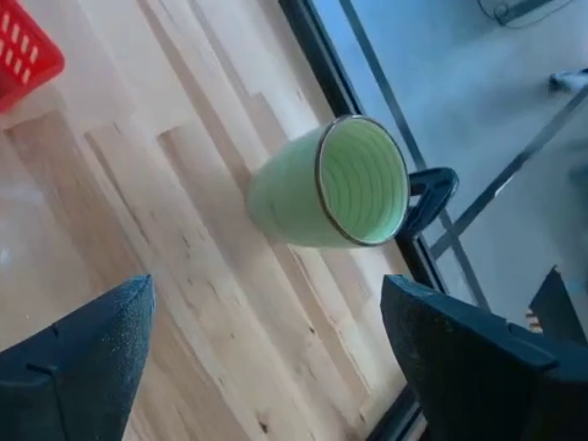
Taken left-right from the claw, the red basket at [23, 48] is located 133 millimeters to the left.
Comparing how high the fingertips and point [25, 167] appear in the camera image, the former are lower.
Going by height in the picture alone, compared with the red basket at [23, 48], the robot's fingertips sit lower.
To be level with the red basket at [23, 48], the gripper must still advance 153 millimeters.
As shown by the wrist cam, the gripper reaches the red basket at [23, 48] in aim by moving up.
